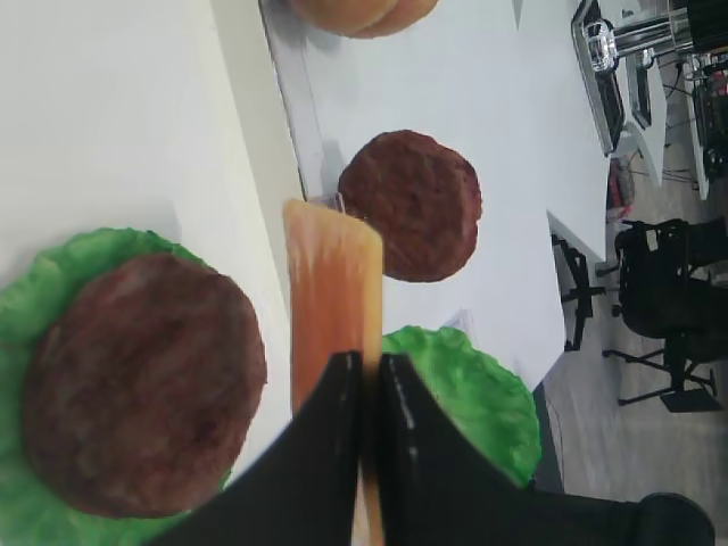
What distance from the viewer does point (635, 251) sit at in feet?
8.79

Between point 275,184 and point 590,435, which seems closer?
point 275,184

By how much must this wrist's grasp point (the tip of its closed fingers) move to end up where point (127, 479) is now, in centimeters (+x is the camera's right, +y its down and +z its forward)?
(-7.9, 4.8, 6.3)

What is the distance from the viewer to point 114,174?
0.23m

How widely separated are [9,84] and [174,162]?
7.0cm

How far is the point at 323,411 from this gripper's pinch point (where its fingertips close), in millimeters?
31

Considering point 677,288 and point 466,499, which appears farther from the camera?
point 677,288

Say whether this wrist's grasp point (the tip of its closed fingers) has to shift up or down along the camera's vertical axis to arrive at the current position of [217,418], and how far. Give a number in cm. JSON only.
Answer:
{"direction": "down", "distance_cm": 3.7}

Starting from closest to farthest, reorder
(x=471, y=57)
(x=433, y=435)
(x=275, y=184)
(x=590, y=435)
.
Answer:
(x=433, y=435), (x=275, y=184), (x=471, y=57), (x=590, y=435)

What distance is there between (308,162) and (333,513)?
0.26 m

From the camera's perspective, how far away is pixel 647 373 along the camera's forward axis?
3.29m

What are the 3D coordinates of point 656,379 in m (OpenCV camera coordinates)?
(1.706, 0.771, 3.288)

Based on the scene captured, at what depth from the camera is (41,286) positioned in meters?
0.19

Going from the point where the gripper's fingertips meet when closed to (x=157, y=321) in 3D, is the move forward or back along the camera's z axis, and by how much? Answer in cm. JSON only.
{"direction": "forward", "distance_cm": 7.5}

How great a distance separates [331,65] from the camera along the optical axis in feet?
1.16

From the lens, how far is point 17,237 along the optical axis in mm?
205

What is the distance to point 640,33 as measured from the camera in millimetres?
1042

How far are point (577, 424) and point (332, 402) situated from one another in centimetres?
282.8

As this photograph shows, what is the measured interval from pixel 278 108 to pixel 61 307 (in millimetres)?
148

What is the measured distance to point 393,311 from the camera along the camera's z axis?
15.24 inches

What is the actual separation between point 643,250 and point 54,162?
2.83 m

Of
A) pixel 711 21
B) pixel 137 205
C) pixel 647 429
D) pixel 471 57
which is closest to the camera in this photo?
pixel 137 205

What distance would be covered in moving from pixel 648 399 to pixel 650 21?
2931mm

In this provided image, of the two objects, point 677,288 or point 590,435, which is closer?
point 677,288

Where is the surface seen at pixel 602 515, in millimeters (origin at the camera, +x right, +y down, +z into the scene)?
(195, 221, 462)

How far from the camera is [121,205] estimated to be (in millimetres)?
237

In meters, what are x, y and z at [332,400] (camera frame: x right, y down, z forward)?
(-0.006, 0.026, 0.095)
